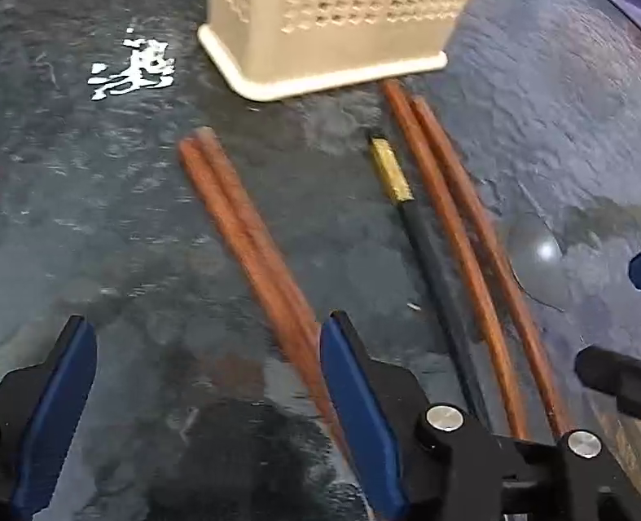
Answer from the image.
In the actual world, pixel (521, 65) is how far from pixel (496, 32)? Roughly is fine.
4 cm
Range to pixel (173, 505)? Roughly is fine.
13 cm
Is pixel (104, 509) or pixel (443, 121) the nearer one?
pixel (104, 509)
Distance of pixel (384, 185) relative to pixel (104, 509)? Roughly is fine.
16 cm
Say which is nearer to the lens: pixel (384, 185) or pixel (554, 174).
pixel (384, 185)
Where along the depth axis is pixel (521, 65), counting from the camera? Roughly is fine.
30 cm
